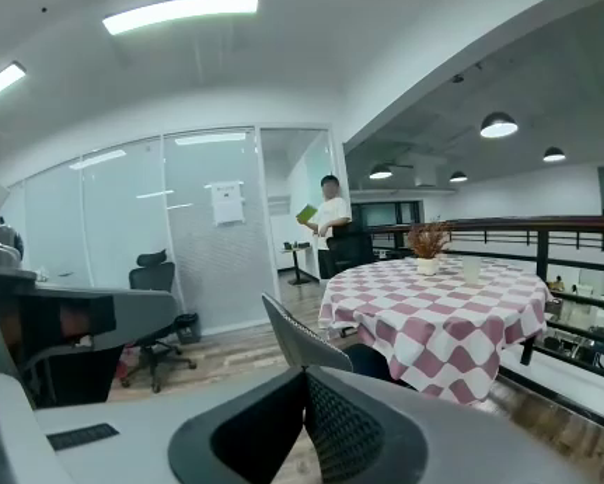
(1) Tell me how far into the scene the surface at (229, 244) sits, measured from the camera. [metres]
Solution: ~2.4 m
(2) depth from camera for the surface at (397, 213)
[metres]
Solution: ~6.6 m
(3) Say the depth of the surface at (430, 293). [metres]
Solution: ~0.7 m
